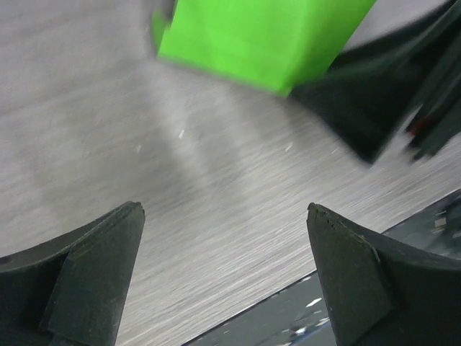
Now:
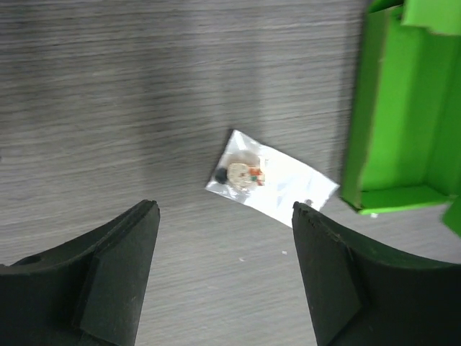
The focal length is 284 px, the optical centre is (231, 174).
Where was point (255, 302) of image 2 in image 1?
[172, 194]
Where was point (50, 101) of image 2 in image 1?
out of view
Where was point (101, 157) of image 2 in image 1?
out of view
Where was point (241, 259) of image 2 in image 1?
[139, 148]
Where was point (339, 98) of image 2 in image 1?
out of view
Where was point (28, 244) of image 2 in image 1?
out of view
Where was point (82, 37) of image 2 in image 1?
out of view
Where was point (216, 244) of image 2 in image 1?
[105, 134]
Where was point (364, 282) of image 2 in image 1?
on the gripper
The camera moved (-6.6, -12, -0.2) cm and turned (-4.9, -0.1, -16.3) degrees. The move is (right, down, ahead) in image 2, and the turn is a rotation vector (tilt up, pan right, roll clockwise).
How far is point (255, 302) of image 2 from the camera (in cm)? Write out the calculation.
In image 1: (172, 194)
Lens distortion: small
With the camera's turn undone = (172, 194) rotated by (4.9, 0.1, 16.3) degrees = (173, 153)
Shift in y = 153 - 302 = -149 px
Pixels from centre = 153 - 174 = -21 px
Depth = (focal length * move down - pixels from centre * move ahead) / shift = (284 * (-12) - (-21) * (-0.2)) / (-149) = (-3408 - 4.2) / (-149) = -3412.2 / (-149) = 22.9 cm
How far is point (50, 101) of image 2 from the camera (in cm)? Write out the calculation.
In image 1: out of view, so can't triangulate
Depth by eye ~ 15.0 cm
